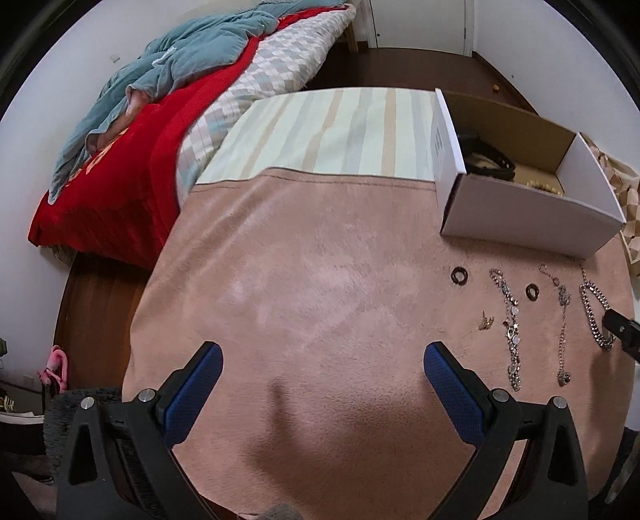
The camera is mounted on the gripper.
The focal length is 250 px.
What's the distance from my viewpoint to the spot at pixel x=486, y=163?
20.0 cm
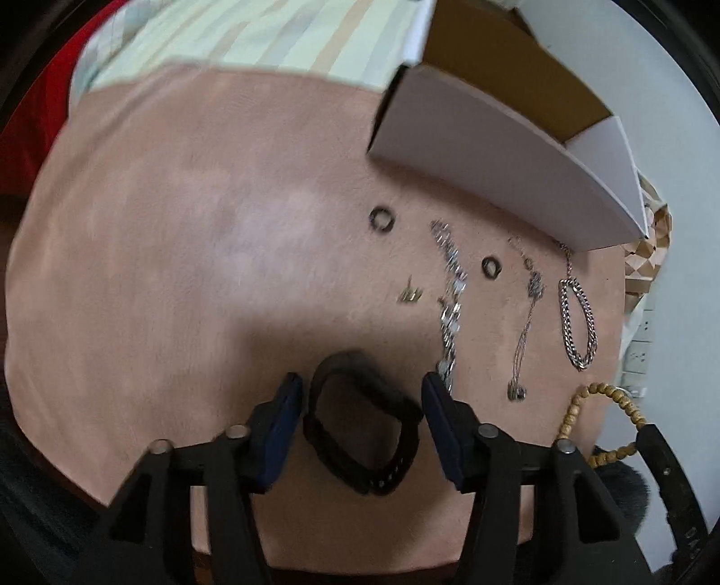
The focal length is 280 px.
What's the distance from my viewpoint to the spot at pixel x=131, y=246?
11.2 cm
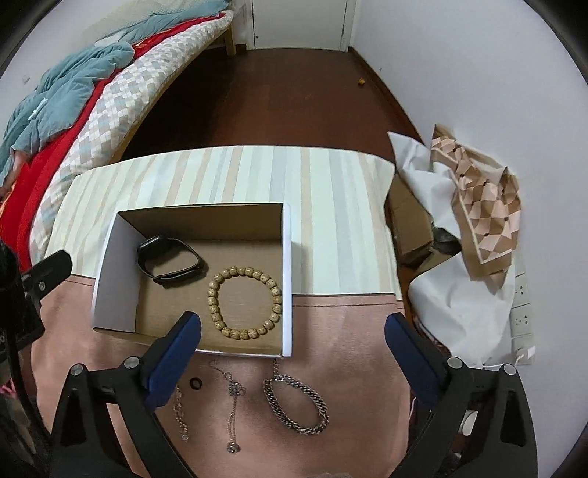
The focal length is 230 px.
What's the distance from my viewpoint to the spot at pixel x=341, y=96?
111.8 cm
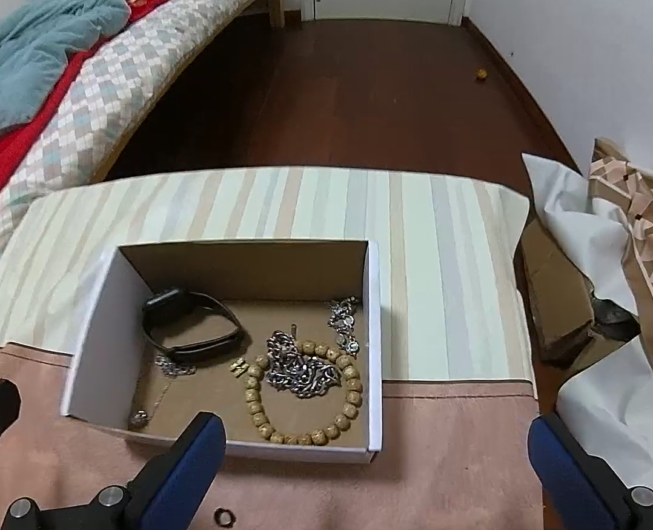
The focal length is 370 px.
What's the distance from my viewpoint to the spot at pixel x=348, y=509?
19.3 cm
